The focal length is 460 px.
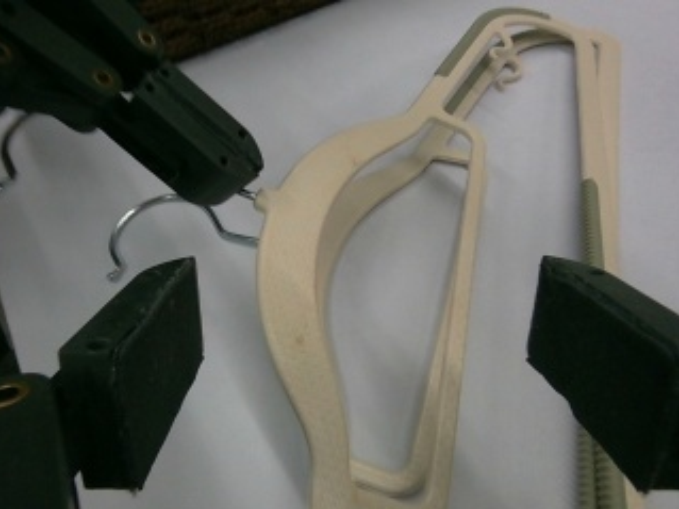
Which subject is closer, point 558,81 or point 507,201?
point 507,201

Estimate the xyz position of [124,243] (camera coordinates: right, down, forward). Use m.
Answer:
(-0.095, -0.005, 0.201)

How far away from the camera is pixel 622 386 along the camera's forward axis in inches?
2.93

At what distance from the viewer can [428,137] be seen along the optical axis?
22.7 centimetres

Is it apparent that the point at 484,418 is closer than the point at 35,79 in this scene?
No

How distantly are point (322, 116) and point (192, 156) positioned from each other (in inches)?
5.33

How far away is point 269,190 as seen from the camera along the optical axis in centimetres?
14.6

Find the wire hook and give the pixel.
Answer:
(126,220)

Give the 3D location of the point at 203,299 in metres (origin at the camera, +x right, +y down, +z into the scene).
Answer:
(-0.054, 0.018, 0.182)

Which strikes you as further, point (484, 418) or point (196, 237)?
point (196, 237)

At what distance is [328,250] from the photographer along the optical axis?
0.187 metres

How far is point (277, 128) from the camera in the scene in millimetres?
243

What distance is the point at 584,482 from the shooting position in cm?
13.8

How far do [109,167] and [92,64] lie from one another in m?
0.131

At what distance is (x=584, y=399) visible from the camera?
0.273 ft

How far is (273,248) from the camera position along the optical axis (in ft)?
0.448

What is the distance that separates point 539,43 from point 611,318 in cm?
25.5

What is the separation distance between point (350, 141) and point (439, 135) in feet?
0.255
